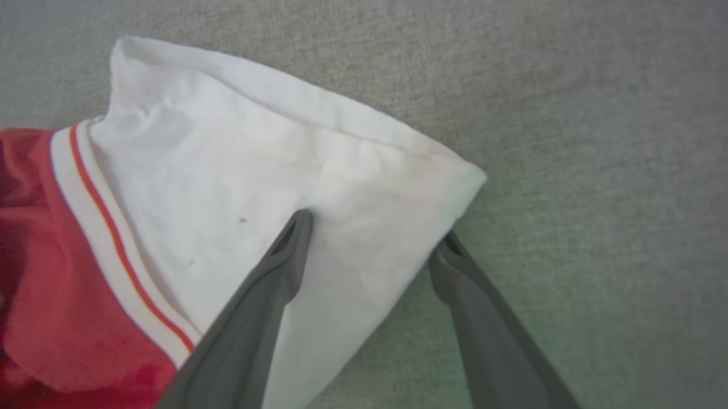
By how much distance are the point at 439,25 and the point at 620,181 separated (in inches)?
2.90

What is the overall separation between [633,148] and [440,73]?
2.42 inches

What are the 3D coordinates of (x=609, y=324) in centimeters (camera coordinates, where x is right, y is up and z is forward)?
(7.7, -3.9, 8.2)

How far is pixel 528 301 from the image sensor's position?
0.087 m

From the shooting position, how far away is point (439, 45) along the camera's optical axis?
0.294 feet

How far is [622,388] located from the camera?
3.22 inches

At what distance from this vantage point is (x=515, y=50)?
83mm

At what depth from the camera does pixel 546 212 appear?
0.085 metres

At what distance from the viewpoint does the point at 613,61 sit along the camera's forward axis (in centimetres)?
7.8

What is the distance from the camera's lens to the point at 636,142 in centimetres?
7.8

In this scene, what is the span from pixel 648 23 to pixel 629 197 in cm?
5.2

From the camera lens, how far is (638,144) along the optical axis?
78mm

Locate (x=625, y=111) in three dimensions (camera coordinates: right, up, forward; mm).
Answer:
(77, 26, 78)

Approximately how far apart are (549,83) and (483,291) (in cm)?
6.5

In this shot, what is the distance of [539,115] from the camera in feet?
0.274

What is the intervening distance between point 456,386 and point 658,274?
72mm

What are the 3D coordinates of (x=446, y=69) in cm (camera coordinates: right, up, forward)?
(2.7, 4.3, 9.0)

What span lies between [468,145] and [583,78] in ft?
0.122
